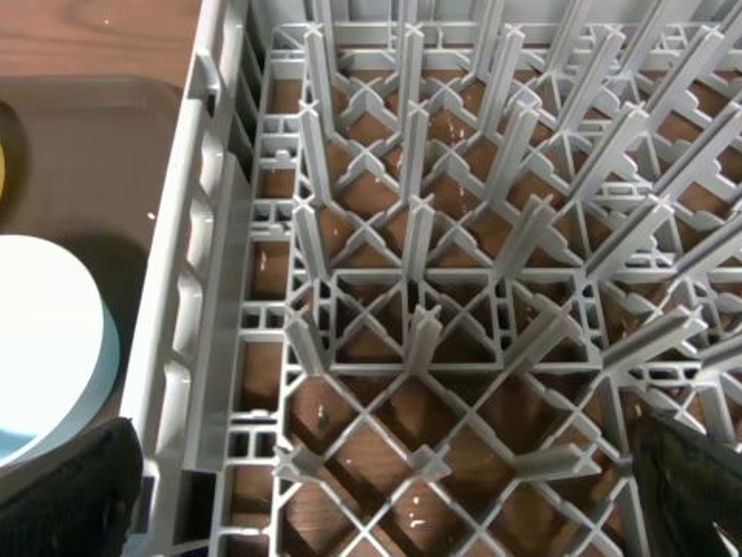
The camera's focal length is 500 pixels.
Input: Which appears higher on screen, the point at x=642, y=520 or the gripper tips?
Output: The gripper tips are higher in the shot.
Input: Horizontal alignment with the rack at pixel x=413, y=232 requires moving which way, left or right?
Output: Right for the rack at pixel x=413, y=232.
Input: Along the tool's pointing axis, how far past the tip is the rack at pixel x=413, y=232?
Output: 6.1 in more.
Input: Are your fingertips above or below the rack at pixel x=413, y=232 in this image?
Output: In the image, the fingertips are below the rack at pixel x=413, y=232.
